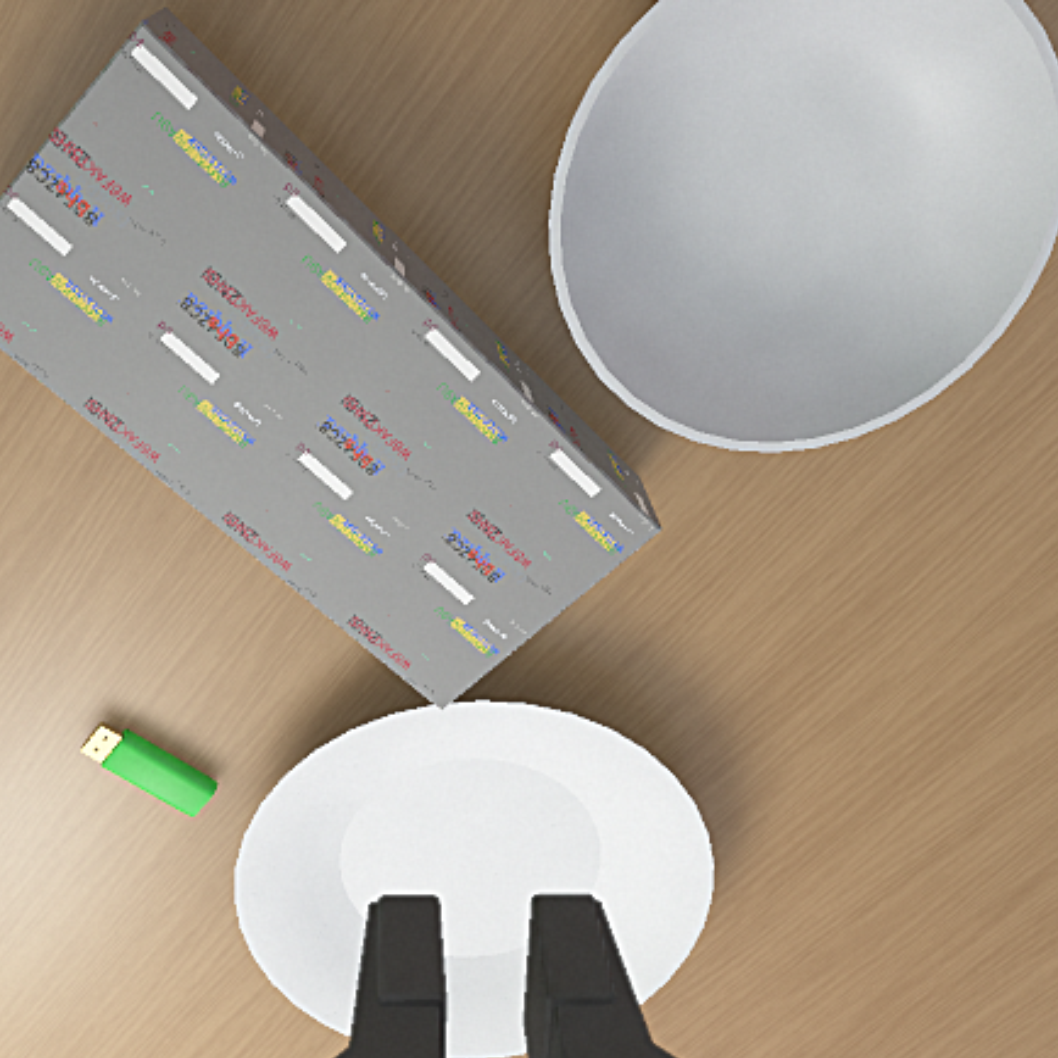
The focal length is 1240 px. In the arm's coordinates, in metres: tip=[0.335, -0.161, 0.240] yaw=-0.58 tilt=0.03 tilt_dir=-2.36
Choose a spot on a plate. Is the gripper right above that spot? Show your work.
Plate: at (476, 847)
Spot straight below the gripper: (425, 354)
Gap right in the picture: about 0.023 m
Gap up in the picture: about -0.208 m
Picture right, in the arm's axes = (cos(yaw), sin(yaw)) = (cos(-0.58), sin(-0.58)) = (0.836, -0.548)
Picture up, in the arm's axes = (-sin(yaw), cos(yaw)) = (0.548, 0.836)
Move = gap right * picture right + gap up * picture up = 0.023 * (0.836, -0.548) + (-0.208) * (0.548, 0.836) = (-0.095, -0.186) m
New position = tip + move = (0.335, -0.161) + (-0.095, -0.186) = (0.240, -0.347) m
Distance to move = sqrt((-0.095)^2 + (-0.186)^2) = 0.209 m
Lined up (within 0.02 m)? 0.209 >= 0.02, so no
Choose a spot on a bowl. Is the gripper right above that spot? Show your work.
Bowl: at (808, 208)
Spot straight below the gripper: (425, 354)
Gap right in the picture: about 0.110 m
Gap up in the picture: about 0.030 m
Picture right, in the arm's axes = (cos(yaw), sin(yaw)) = (cos(-0.58), sin(-0.58)) = (0.836, -0.548)
Picture up, in the arm's axes = (-sin(yaw), cos(yaw)) = (0.548, 0.836)
Move = gap right * picture right + gap up * picture up = 0.110 * (0.836, -0.548) + 0.030 * (0.548, 0.836) = (0.108, -0.035) m
New position = tip + move = (0.335, -0.161) + (0.108, -0.035) = (0.443, -0.196) m
Distance to move = sqrt(0.108^2 + (-0.035)^2) = 0.114 m
Lined up (within 0.02 m)? 0.114 >= 0.02, so no
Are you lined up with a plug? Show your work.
Plug: at (149, 769)
Spot straight below the gripper: (425, 354)
Gap right in the picture: about -0.096 m
Gap up in the picture: about -0.167 m
Picture right, in the arm's axes = (cos(yaw), sin(yaw)) = (cos(-0.58), sin(-0.58)) = (0.836, -0.548)
Picture up, in the arm's axes = (-sin(yaw), cos(yaw)) = (0.548, 0.836)
Move = gap right * picture right + gap up * picture up = -0.096 * (0.836, -0.548) + (-0.167) * (0.548, 0.836) = (-0.172, -0.087) m
New position = tip + move = (0.335, -0.161) + (-0.172, -0.087) = (0.163, -0.248) m
Distance to move = sqrt((-0.172)^2 + (-0.087)^2) = 0.193 m
Lined up (within 0.02 m)? 0.193 >= 0.02, so no
